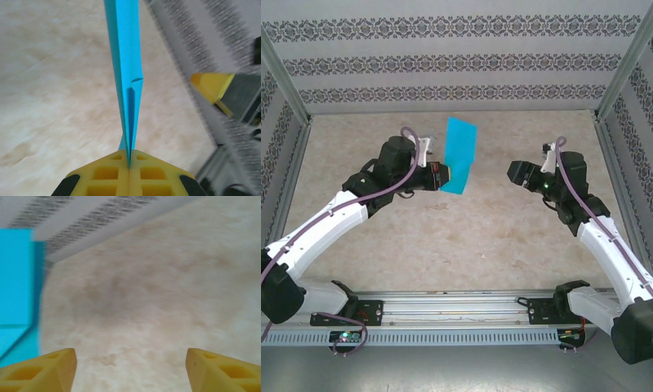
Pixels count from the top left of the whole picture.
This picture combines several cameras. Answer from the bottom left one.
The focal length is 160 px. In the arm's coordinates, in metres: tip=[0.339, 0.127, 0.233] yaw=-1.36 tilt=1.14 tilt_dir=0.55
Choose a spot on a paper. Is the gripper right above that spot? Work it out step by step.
Paper: at (16, 277)
Going straight down, the gripper lands at: (214, 382)
Error right in the picture ≈ -0.112 m
Error up in the picture ≈ 0.084 m
Picture right, in the arm's axes = (cos(yaw), sin(yaw)) = (cos(-1.36), sin(-1.36)) = (0.209, -0.978)
Picture up, in the arm's axes = (-sin(yaw), cos(yaw)) = (0.978, 0.209)
Move = error right × picture right + error up × picture up = -0.112 × (0.209, -0.978) + 0.084 × (0.978, 0.209) = (0.059, 0.127) m
Target = tip + move = (0.339, 0.127) + (0.059, 0.127) = (0.398, 0.254) m
Length of the move = √(0.059² + 0.127²) = 0.140 m
Lined up (within 0.02 m)? 0.140 ≥ 0.02, so no
